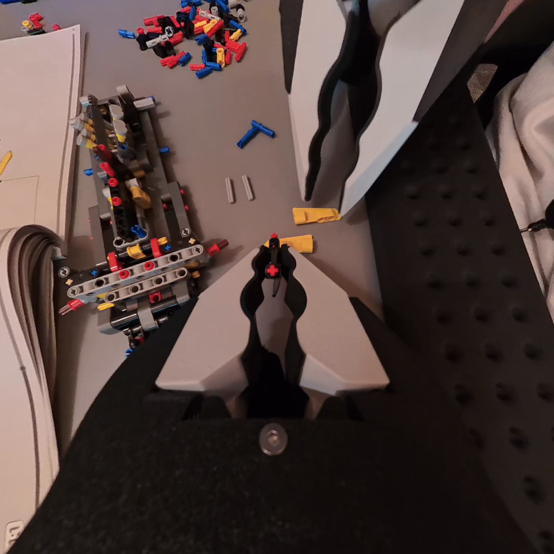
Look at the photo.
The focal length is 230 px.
Operator: How far away from the viewer does the red axle at <272, 272> sit?
Robot: 0.125 metres
Operator: Determine whether the open instruction booklet at <30, 120> is positioned at a distance of less than 0.093 metres from the camera. (yes/no)
Robot: no
Operator: Estimate the camera's range to the partly built model at <129, 209>.
Robot: 0.159 metres
